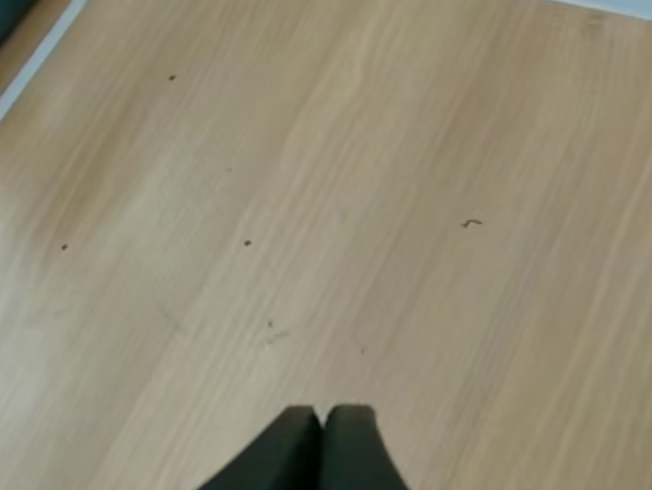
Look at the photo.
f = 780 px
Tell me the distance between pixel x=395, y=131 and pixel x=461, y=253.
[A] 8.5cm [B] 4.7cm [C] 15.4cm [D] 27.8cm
A
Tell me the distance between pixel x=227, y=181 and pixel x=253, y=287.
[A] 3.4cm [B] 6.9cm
B
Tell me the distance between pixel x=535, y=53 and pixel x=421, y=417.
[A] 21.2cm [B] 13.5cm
A
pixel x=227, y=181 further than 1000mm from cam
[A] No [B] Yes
A
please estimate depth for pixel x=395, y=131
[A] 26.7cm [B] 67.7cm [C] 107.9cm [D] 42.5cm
D
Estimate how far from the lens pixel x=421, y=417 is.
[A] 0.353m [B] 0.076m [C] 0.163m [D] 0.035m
A
